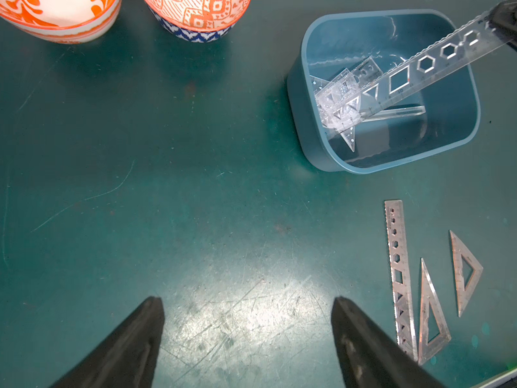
Prompt: Seen from the wrist camera, is moving the strip @ x=399, y=275 toward the storage box @ x=304, y=141 a move to the right or to the left?
Response: Left

Prompt: Pretend the robot grabs the storage box @ x=304, y=141 and brings it to the long stencil ruler @ x=428, y=63. Does the gripper carry it left or right in the frame?
Response: Right

Prompt: Quick one: in the image, is the strip @ x=399, y=275 down or up from the storage box @ x=304, y=141?
Response: Down

Prompt: The strip @ x=399, y=275 is where the long stencil ruler @ x=428, y=63 needs to go. Does it have to move closer to the camera or farther from the camera?
Response: Farther

